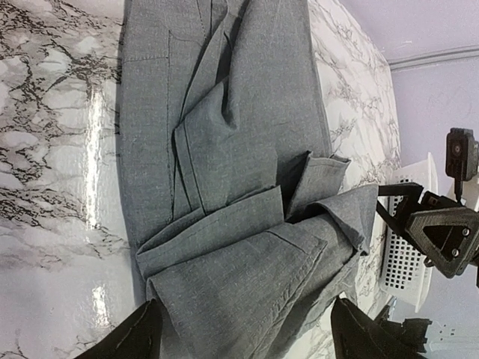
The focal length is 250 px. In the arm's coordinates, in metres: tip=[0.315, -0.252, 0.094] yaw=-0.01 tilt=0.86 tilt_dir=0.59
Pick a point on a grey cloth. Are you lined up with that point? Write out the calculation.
Grey cloth: at (225, 142)
Going straight down, the gripper lands at: (179, 280)
Offset right in the image ≈ 0.044 m
Offset up in the image ≈ 0.083 m
Image right, in the arm's axes = (cos(yaw), sin(yaw)) = (cos(-0.01), sin(-0.01)) = (1.000, -0.010)
Image up, in the arm's axes = (-sin(yaw), cos(yaw)) = (0.010, 1.000)
Move = offset right × image right + offset up × image up = 0.044 × (1.000, -0.010) + 0.083 × (0.010, 1.000) = (0.045, 0.083) m
New position = tip + move = (0.315, -0.252) + (0.045, 0.083) = (0.360, -0.169) m
Length of the move = √(0.045² + 0.083²) = 0.094 m
Lined up (within 0.02 m)? 0.094 ≥ 0.02, so no
